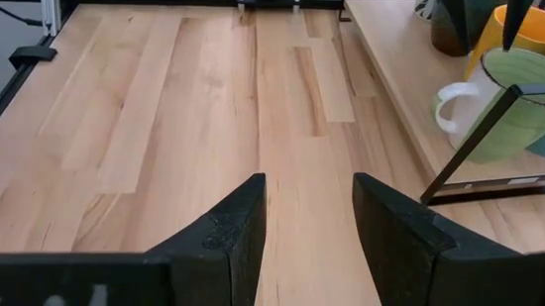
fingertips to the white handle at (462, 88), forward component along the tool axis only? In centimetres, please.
20.7
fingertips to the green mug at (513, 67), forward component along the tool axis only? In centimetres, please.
22.7
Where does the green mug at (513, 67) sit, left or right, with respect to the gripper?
right
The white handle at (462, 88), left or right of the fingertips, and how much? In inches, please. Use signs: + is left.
-6.4
